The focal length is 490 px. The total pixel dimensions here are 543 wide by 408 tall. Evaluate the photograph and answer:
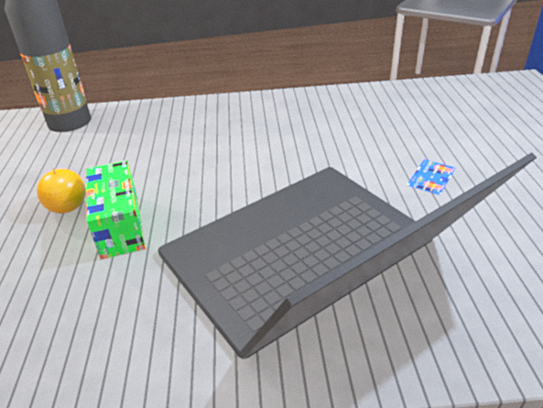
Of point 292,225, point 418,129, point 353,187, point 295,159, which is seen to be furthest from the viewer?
point 418,129

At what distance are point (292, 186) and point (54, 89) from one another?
497 millimetres

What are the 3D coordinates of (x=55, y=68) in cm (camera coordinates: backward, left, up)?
(-88.7, 39.6, 24.8)

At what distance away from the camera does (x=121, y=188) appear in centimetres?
68.3

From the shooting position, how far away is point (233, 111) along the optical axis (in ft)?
3.287

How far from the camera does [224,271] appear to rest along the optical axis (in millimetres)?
629

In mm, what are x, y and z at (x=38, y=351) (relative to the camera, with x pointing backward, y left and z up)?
(-559, 269, -170)

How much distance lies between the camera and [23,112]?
1039 mm

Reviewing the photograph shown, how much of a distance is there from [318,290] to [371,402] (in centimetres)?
19.1

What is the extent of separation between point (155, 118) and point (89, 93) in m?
1.947

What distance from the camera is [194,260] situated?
64.9 cm

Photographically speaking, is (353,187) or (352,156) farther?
(352,156)

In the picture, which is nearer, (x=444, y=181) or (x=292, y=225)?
(x=292, y=225)

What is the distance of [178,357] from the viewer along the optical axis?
1.795 feet

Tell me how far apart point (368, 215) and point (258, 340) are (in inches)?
12.22

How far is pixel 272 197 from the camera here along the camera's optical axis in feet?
2.460

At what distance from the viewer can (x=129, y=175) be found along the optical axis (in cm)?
70.7
